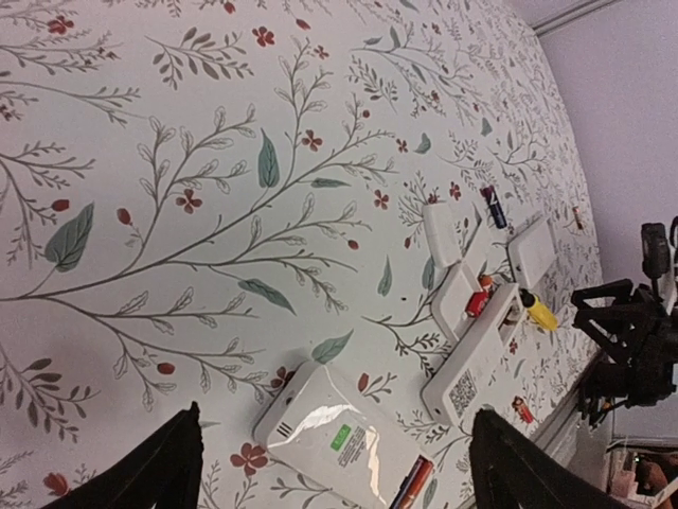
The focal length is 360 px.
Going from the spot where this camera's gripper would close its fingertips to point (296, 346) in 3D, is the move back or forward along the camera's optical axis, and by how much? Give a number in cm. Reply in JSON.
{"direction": "forward", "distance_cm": 9.4}

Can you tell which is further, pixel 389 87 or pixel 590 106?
pixel 590 106

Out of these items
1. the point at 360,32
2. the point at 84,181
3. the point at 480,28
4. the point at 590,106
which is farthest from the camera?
the point at 590,106

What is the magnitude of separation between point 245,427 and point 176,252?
0.093 meters

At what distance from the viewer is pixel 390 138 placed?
0.848ft

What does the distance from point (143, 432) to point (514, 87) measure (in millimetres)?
572

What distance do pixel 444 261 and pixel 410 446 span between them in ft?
0.445

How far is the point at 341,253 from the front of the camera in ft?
0.706

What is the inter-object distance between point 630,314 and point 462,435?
20.5 centimetres

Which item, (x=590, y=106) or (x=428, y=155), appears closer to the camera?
(x=428, y=155)

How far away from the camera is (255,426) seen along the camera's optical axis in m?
0.166

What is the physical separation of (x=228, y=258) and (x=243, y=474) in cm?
11.2

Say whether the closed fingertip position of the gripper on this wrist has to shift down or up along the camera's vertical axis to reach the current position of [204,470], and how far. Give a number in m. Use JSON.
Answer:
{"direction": "down", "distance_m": 0.055}

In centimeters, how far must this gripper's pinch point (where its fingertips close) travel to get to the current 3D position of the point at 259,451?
9.6

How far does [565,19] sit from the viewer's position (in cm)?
62.4

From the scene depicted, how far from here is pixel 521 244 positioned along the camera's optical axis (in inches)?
13.17

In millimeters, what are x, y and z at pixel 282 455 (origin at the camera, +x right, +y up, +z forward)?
(-26, -100, 155)

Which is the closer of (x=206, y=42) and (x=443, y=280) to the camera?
(x=206, y=42)

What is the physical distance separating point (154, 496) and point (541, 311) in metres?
0.387

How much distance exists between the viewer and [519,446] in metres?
0.069

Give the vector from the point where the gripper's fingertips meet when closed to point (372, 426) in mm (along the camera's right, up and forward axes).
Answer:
(20, -48, 94)

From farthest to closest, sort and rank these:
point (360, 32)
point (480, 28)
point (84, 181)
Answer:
1. point (480, 28)
2. point (360, 32)
3. point (84, 181)

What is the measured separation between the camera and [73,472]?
0.358 ft

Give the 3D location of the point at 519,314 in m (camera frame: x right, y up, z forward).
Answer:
(0.171, -0.060, 0.305)

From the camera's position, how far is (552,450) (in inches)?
14.75

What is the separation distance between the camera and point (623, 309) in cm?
27.9

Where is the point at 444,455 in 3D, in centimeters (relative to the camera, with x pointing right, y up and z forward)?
(8.5, -16.2, 24.5)
